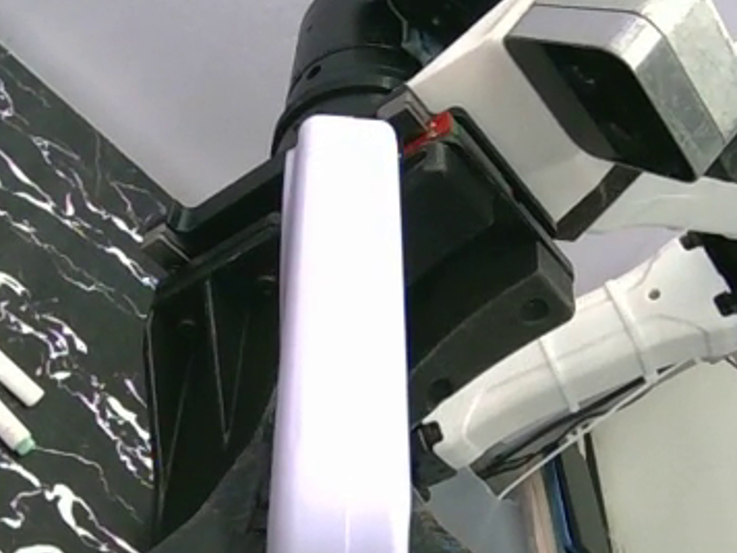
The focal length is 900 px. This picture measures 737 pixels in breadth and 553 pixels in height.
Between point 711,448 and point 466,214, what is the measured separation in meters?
2.61

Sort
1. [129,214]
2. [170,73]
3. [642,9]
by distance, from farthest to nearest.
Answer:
[170,73]
[129,214]
[642,9]

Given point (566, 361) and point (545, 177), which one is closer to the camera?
point (545, 177)

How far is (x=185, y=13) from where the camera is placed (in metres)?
0.72

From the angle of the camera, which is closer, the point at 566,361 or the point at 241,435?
the point at 241,435

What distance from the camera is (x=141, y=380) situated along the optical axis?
605 mm

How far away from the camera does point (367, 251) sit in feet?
0.31

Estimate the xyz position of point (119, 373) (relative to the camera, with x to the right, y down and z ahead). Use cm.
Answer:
(-16.7, 6.5, 59.1)

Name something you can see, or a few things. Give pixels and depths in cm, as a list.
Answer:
- lilac phone case (336,367): 8.2 cm

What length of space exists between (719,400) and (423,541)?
9.087 ft

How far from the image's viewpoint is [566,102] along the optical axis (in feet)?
0.69

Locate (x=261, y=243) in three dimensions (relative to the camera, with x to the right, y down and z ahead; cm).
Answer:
(-2.8, -0.8, 23.4)

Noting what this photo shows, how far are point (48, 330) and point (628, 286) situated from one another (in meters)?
0.36

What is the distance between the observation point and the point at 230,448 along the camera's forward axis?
0.723 feet

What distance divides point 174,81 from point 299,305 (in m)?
0.70

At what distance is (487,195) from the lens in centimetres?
21.8

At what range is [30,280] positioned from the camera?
576 millimetres

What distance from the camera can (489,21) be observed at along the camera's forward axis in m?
0.21
